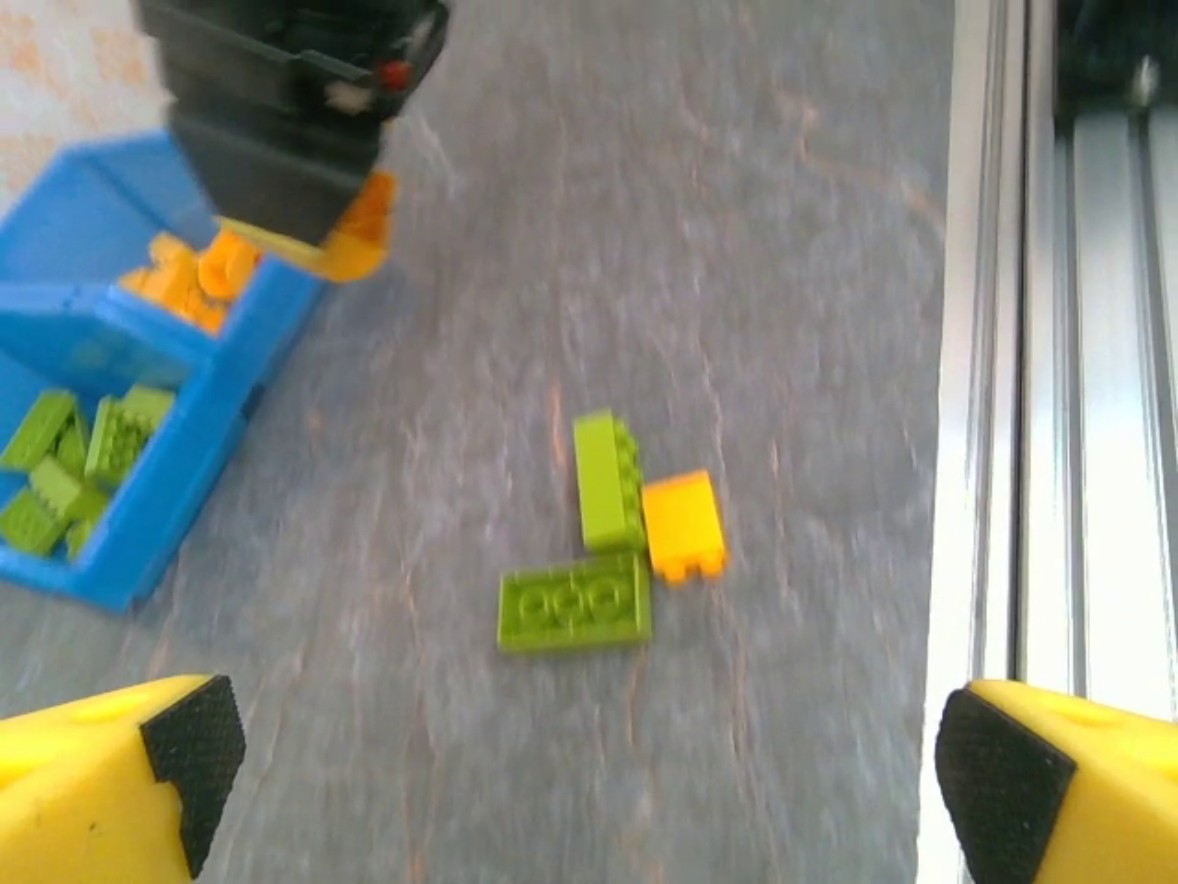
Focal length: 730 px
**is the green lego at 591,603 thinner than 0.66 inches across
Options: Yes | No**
No

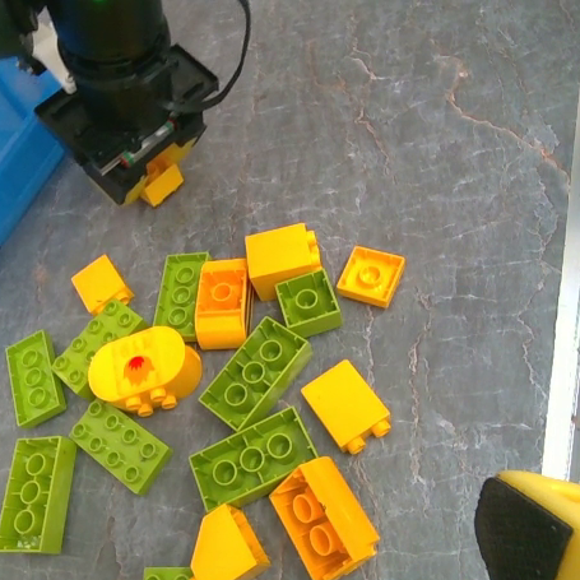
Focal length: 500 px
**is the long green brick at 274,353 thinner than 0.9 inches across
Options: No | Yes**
No

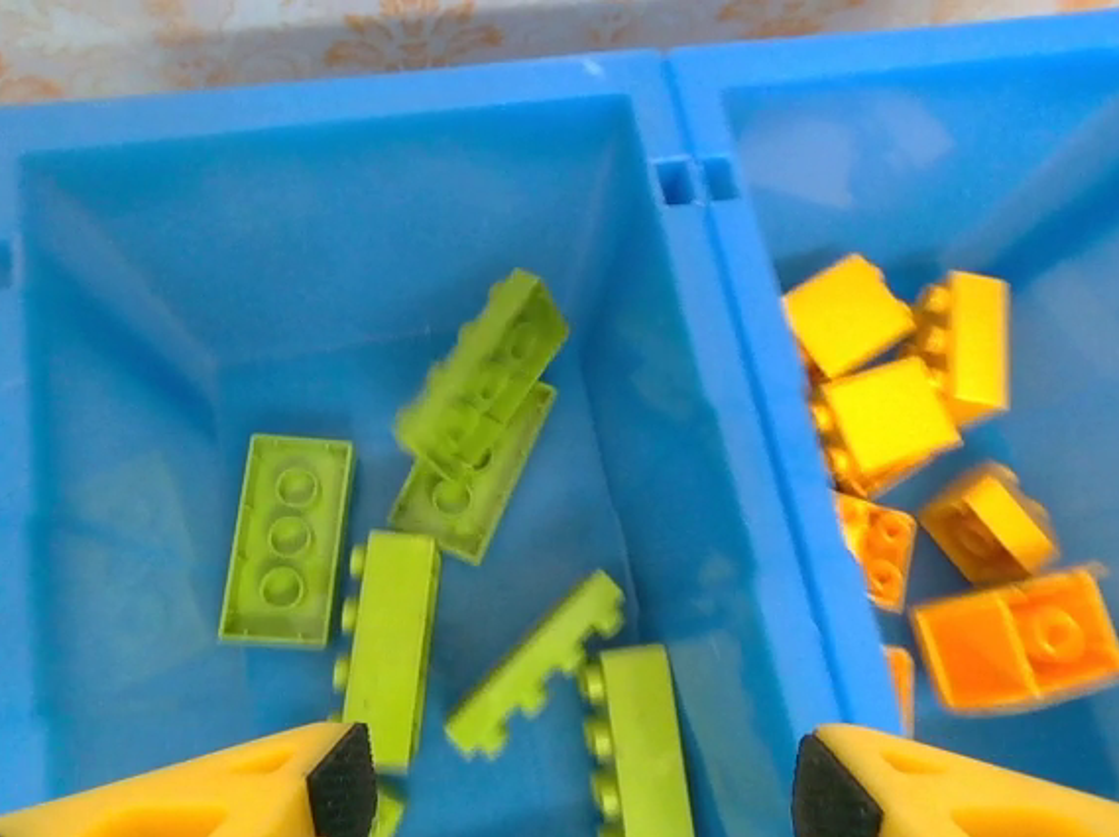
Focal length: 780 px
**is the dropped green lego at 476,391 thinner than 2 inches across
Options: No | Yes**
Yes

